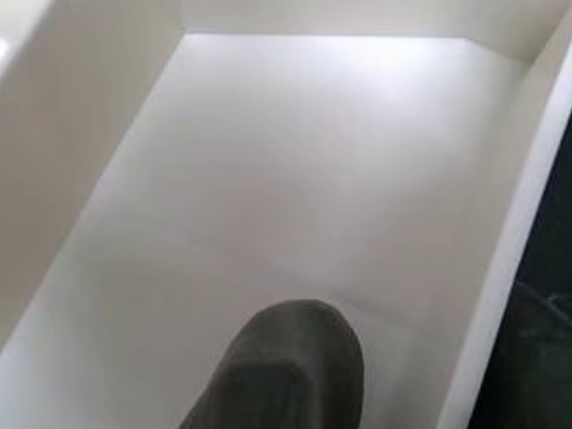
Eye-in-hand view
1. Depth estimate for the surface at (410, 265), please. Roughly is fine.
125 millimetres
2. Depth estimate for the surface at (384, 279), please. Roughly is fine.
125 millimetres
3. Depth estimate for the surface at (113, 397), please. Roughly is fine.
114 millimetres
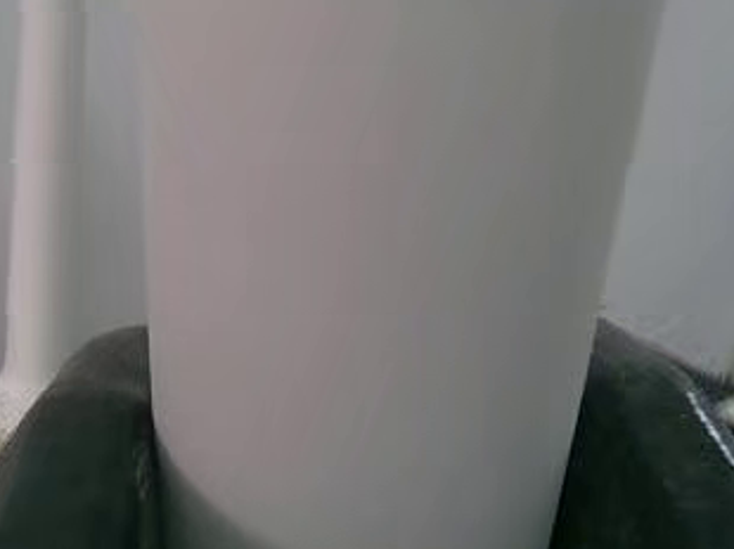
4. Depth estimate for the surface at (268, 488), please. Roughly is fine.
65 millimetres
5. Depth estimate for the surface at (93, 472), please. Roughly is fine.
63 millimetres
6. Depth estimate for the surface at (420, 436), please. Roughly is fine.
63 millimetres
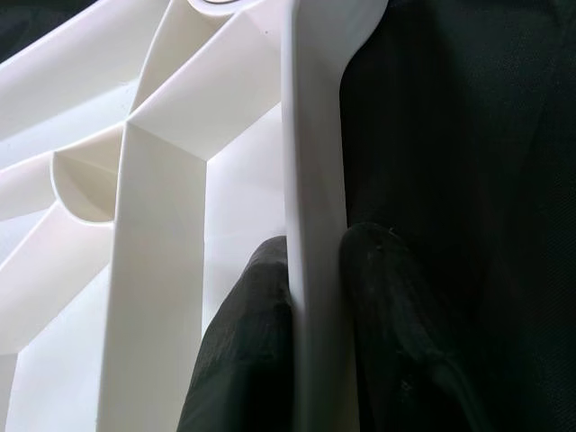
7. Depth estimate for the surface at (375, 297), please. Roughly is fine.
65 millimetres
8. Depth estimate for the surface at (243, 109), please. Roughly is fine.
136 millimetres
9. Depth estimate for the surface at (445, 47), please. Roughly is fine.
105 millimetres
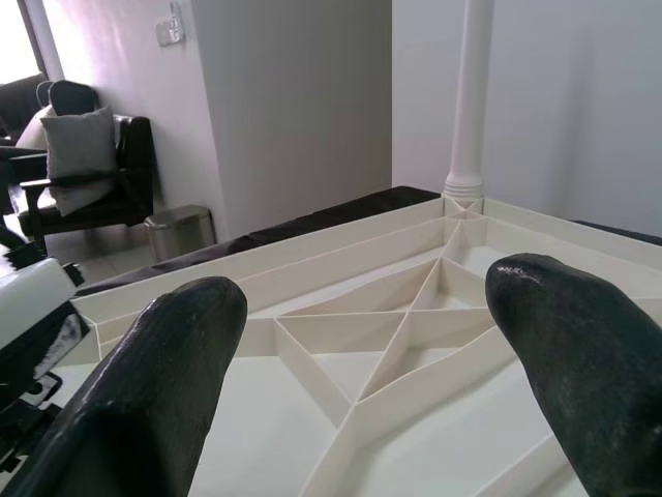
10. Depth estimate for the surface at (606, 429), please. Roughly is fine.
62 millimetres
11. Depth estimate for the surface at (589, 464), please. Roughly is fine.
67 millimetres
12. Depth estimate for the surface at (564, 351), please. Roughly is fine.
72 millimetres
